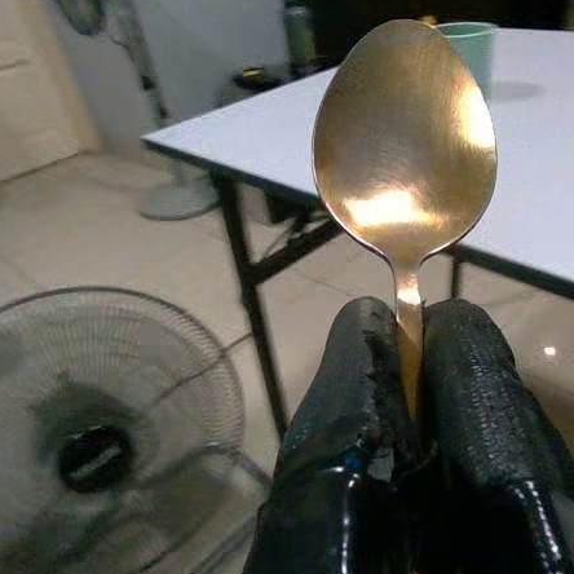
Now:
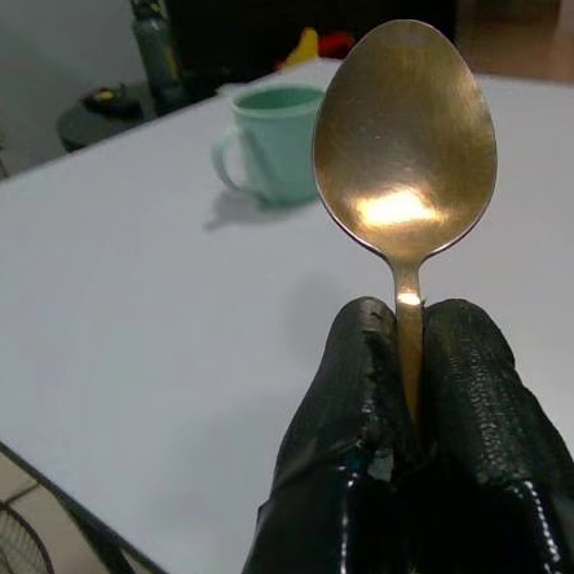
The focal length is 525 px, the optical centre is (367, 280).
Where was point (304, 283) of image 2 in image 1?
hidden
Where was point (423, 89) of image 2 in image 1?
moved
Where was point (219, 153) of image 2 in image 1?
hidden
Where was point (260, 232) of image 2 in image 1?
hidden
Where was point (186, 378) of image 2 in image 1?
hidden
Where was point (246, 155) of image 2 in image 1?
hidden
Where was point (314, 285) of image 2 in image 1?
hidden
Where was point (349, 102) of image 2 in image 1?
moved
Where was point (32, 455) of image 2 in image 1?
hidden
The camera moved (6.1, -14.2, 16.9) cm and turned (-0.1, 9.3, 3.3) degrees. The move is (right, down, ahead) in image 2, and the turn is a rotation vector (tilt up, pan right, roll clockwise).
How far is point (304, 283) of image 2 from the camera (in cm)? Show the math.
Match in image 1: hidden, so can't triangulate
Depth ~ 33.6 cm
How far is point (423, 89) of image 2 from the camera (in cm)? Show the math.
Match in image 1: it moved, so can't triangulate
Depth ~ 12.3 cm
